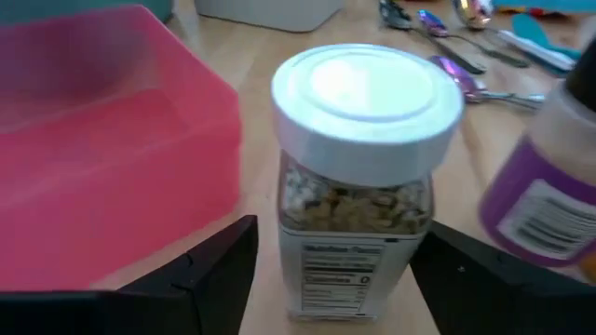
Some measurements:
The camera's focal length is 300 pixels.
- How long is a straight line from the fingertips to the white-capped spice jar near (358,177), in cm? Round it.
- That's about 5 cm.
